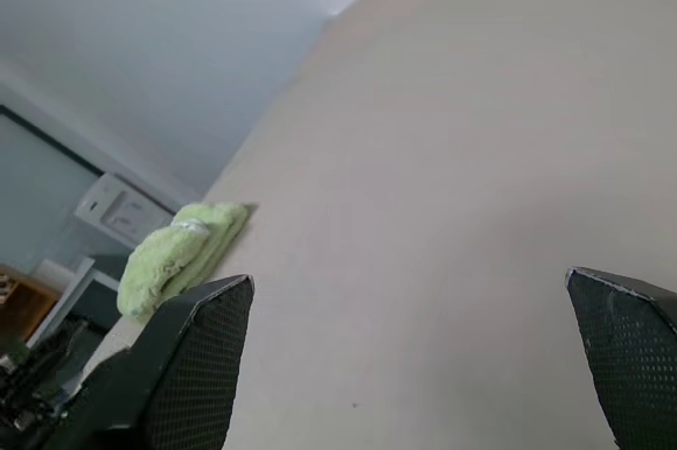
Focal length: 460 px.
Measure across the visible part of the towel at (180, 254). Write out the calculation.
Actual size ~ 19.0 cm
Opposite edges: (118, 303), (243, 205)
Size in the image = sqrt((243 - 118)**2 + (303 - 205)**2) = 159 px
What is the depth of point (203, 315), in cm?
7.4
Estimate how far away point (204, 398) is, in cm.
7.4
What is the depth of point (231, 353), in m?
0.088
